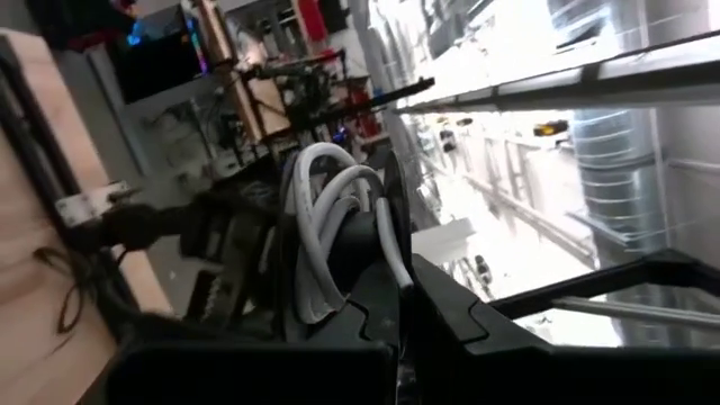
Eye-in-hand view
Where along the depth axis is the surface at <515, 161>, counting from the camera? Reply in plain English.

From the viewpoint of this photo, the surface at <515, 161> is 397.3 cm away.

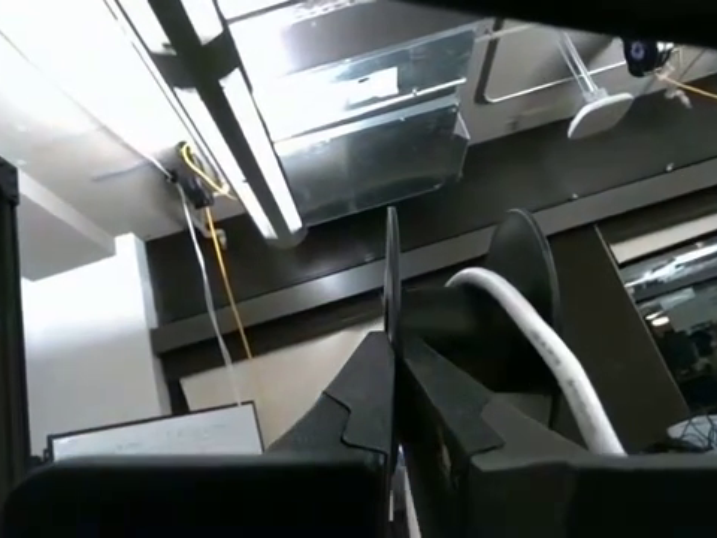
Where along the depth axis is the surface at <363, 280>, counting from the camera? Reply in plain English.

From the viewpoint of this photo, the surface at <363, 280> is 353.1 cm away.

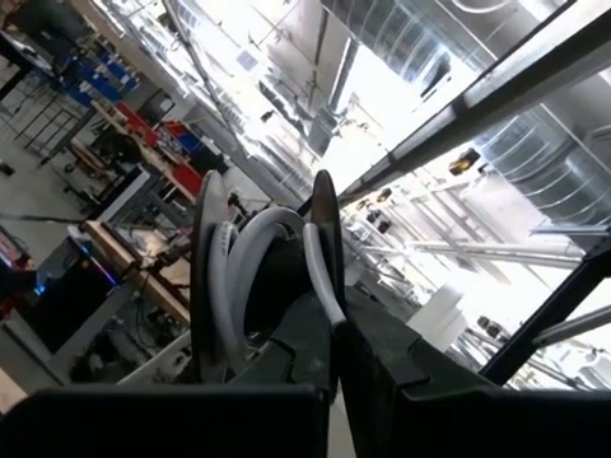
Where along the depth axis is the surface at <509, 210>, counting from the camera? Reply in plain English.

From the viewpoint of this photo, the surface at <509, 210> is 343.8 cm away.

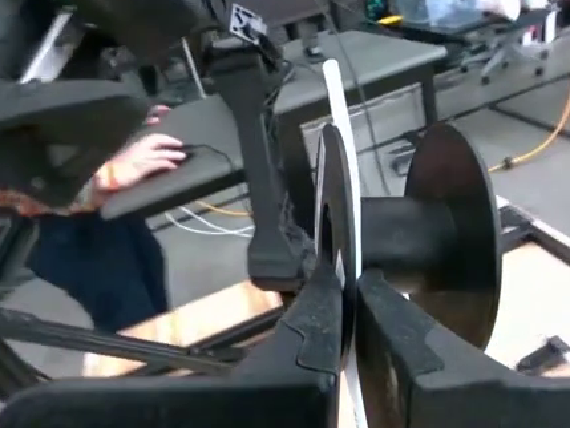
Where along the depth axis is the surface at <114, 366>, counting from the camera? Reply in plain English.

From the viewpoint of this photo, the surface at <114, 366> is 68.1 cm away.

